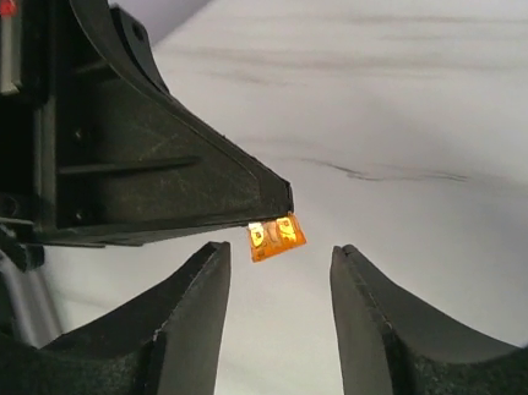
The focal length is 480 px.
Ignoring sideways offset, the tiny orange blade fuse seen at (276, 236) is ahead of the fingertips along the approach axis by 1 centimeter.
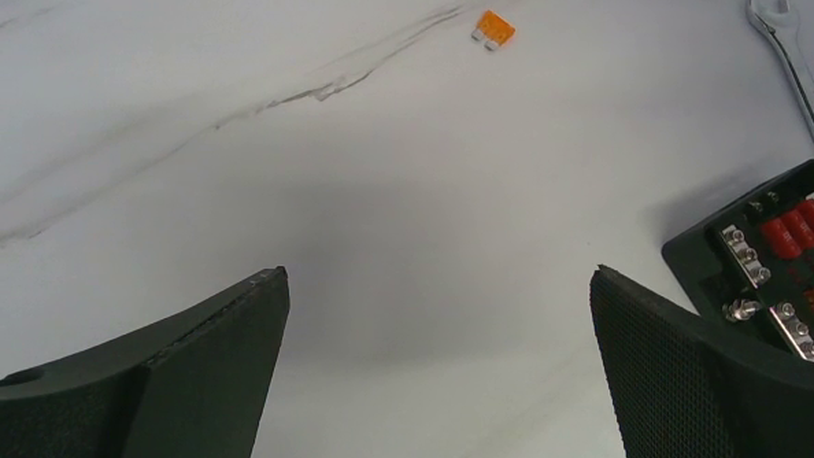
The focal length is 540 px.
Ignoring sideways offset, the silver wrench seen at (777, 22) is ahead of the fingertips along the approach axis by 22 centimeters.
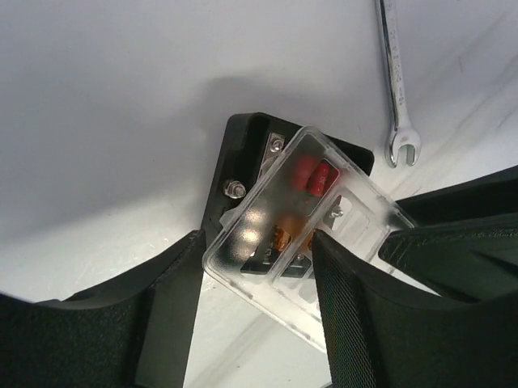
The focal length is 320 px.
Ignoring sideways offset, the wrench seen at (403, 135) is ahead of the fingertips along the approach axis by 11 centimeters.
